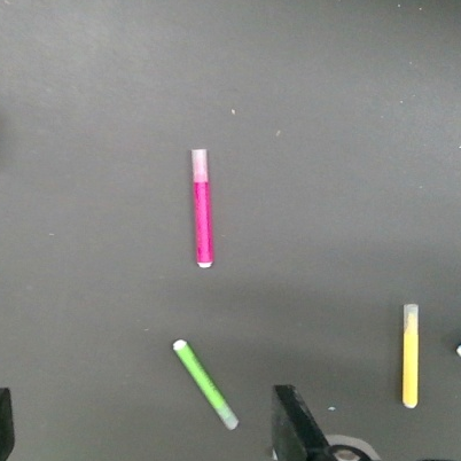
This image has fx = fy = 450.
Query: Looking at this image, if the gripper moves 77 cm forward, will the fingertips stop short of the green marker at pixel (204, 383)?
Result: Nope.
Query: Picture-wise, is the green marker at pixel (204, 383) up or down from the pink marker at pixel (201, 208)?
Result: Down.
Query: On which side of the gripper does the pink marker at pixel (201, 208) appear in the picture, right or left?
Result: Right.
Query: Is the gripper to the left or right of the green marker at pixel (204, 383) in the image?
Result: Left.
